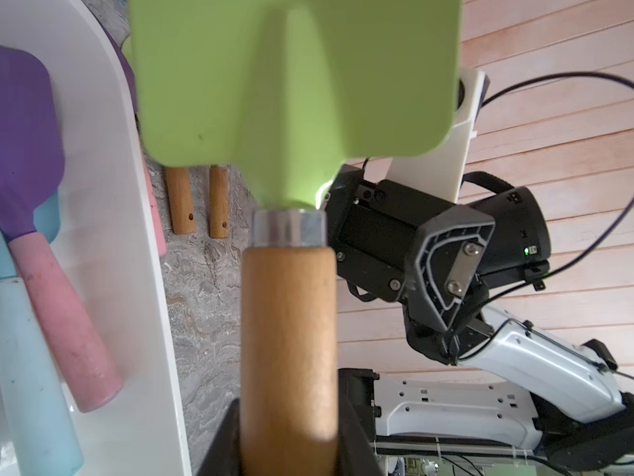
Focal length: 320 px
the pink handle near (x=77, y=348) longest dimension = 0.098 m
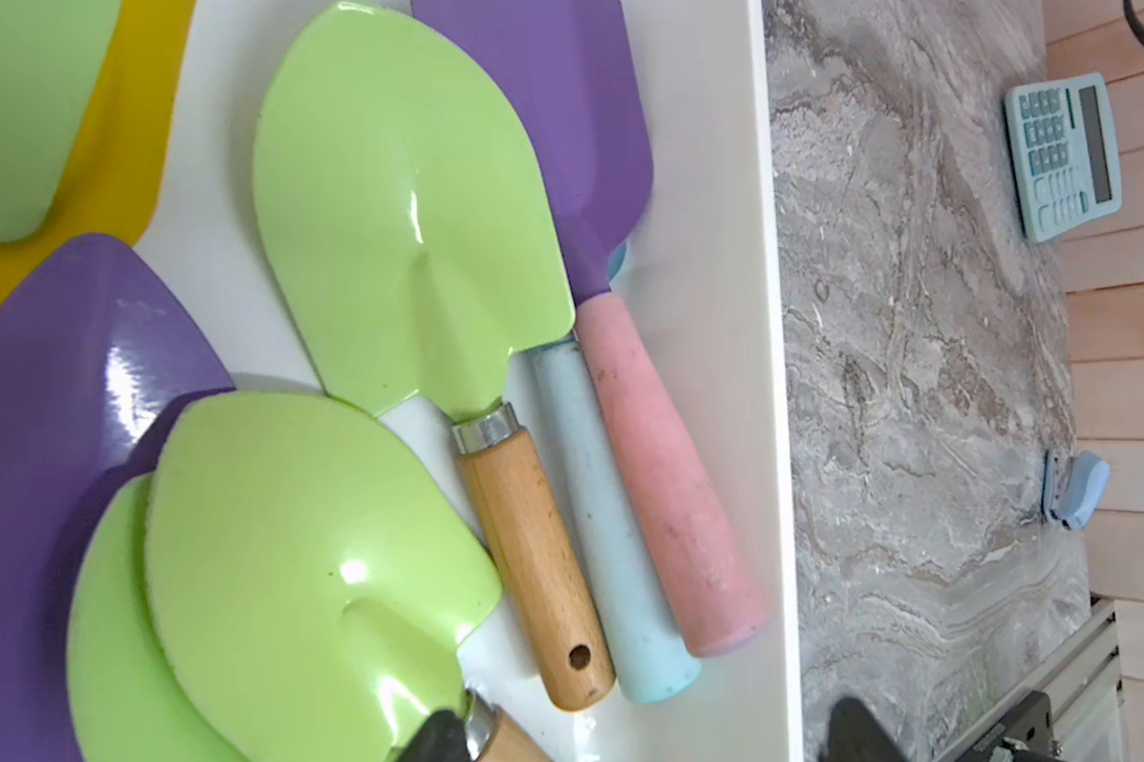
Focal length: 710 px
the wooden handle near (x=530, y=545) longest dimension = 0.077 m
